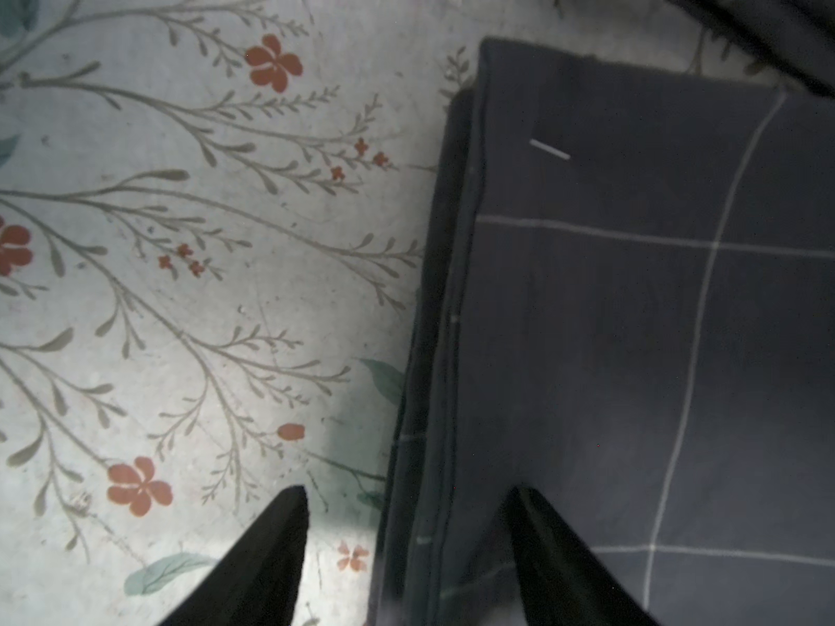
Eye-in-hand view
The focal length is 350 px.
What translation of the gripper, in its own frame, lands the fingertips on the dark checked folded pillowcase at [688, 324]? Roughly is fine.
You'd move 7 centimeters right, 4 centimeters up and 2 centimeters forward.
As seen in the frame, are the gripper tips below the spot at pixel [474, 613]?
No.
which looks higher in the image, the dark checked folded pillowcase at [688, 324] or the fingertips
In the image, the dark checked folded pillowcase at [688, 324] appears higher than the fingertips.
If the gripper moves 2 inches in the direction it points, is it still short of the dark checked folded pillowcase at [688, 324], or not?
no
